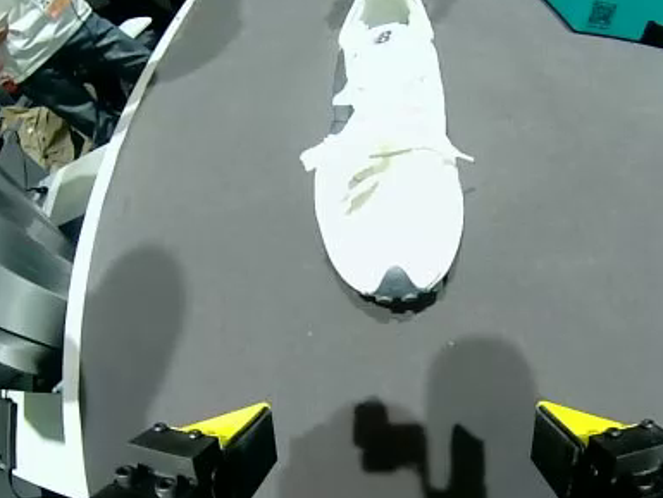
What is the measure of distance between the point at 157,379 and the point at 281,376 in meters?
0.12

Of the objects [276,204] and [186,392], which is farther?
[276,204]

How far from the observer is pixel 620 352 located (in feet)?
0.64

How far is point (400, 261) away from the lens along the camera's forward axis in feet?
0.70

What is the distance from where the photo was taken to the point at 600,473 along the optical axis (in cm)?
5.1

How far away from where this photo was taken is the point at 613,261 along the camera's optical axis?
0.23 m

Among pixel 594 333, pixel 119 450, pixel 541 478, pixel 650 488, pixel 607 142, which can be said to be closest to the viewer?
pixel 650 488

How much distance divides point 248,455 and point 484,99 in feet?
1.17

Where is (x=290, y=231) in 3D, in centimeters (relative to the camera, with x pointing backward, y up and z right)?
(-29.6, 1.4, -3.4)

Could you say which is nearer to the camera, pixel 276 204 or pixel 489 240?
pixel 489 240

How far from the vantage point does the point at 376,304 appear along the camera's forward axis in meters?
0.26

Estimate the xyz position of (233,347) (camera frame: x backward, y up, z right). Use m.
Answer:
(-0.265, -0.072, -0.077)

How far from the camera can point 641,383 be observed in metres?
0.18

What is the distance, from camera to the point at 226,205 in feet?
1.06

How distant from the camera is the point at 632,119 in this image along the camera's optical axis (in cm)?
27.8

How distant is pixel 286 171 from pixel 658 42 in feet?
1.90

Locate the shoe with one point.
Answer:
[390,138]

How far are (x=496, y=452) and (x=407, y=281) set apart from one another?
5.07 inches
